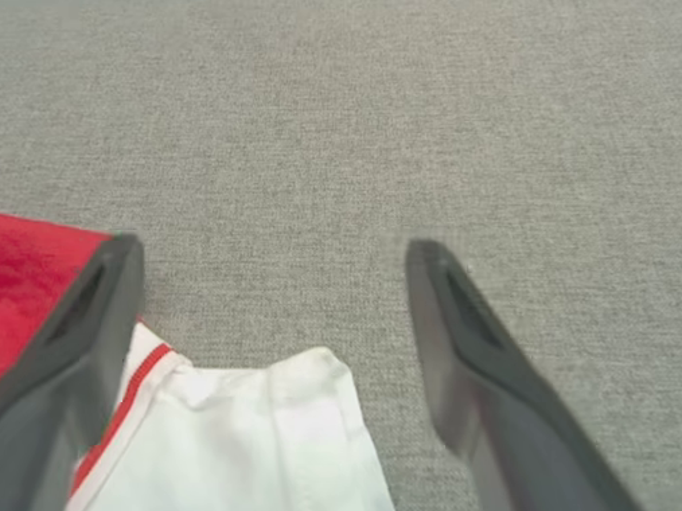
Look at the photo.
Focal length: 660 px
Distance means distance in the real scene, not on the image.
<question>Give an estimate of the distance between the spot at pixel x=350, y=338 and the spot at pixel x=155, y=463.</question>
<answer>6.5 cm</answer>
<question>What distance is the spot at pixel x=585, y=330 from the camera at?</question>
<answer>20.1 cm</answer>
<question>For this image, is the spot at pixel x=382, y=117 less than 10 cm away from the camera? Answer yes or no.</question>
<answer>no</answer>
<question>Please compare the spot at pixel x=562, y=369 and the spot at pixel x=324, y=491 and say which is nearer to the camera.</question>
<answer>the spot at pixel x=324, y=491</answer>
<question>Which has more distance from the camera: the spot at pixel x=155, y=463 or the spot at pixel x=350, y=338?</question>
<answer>the spot at pixel x=350, y=338</answer>
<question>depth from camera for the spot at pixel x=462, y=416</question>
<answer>8.7 cm</answer>
